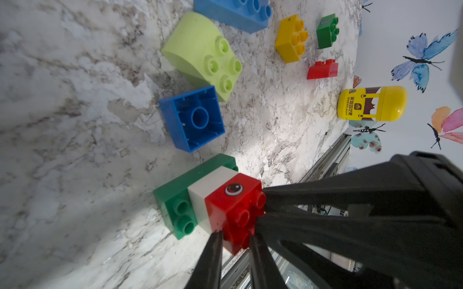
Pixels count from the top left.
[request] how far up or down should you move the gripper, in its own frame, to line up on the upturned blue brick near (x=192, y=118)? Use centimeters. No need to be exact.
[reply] The TCP, moving up or down in the gripper's own frame to center on the upturned blue brick near (x=192, y=118), needs to go 6 cm up.
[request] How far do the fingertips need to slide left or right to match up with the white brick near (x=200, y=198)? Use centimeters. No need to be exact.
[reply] I'd say 2 cm to the left.
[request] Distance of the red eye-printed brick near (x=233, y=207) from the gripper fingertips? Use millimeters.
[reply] Looks like 23 mm.
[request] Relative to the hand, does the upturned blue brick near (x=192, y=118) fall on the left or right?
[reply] Left, I think.
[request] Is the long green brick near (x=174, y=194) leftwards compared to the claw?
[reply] Yes.
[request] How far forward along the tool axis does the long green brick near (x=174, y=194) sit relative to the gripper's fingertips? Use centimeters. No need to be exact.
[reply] The long green brick near (x=174, y=194) is 2 cm ahead.
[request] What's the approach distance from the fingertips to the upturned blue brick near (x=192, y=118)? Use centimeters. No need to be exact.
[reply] 4 cm.
